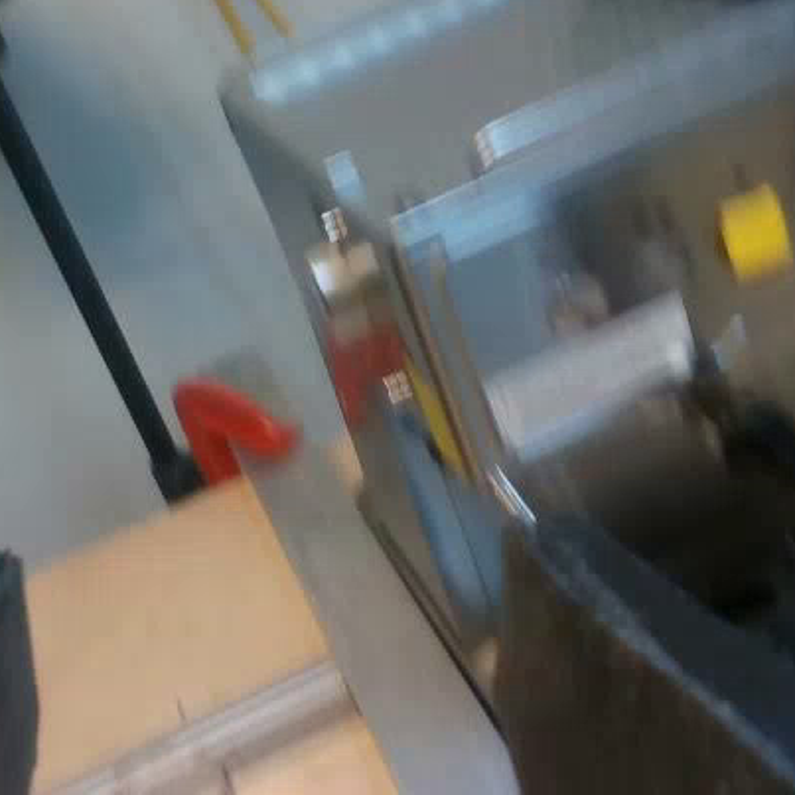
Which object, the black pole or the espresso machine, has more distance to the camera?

black pole

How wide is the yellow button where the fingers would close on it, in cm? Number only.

2.0

